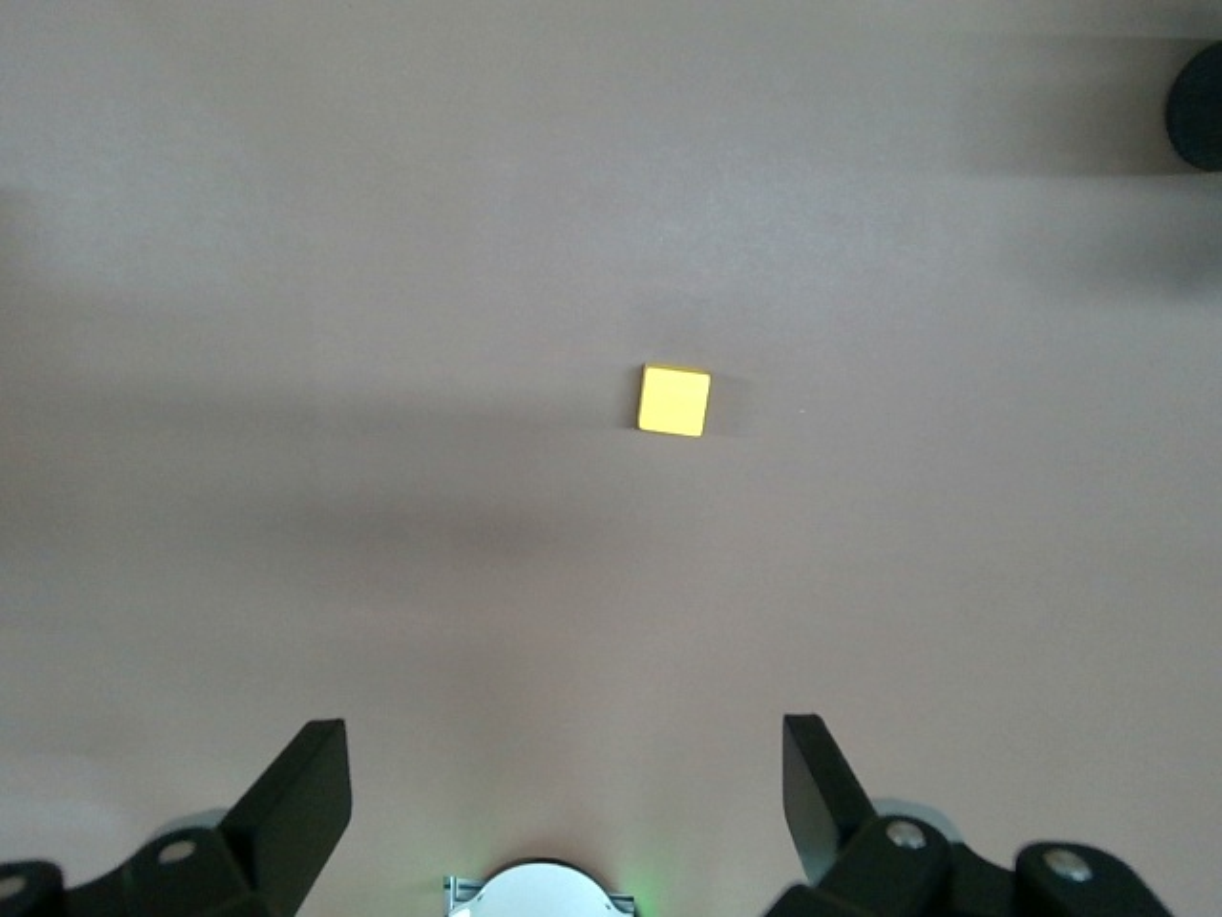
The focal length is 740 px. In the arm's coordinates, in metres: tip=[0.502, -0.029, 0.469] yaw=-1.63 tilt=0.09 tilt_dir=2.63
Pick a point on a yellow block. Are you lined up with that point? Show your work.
Yellow block: pixel (673, 390)
Spot straight below the gripper: (617, 424)
Gap right in the picture ~ 0.044 m
Gap up in the picture ~ 0.034 m
Picture right, in the arm's axes = (cos(yaw), sin(yaw)) = (cos(-1.63), sin(-1.63)) = (-0.059, -0.998)
Picture up, in the arm's axes = (-sin(yaw), cos(yaw)) = (0.998, -0.059)
Move = gap right * picture right + gap up * picture up = 0.044 * (-0.059, -0.998) + 0.034 * (0.998, -0.059) = (0.031, -0.046) m
New position = tip + move = (0.502, -0.029) + (0.031, -0.046) = (0.533, -0.075) m
Distance to move = sqrt(0.031**2 + (-0.046)**2) = 0.055 m
Lined up (within 0.02 m)? 0.055 >= 0.02, so no
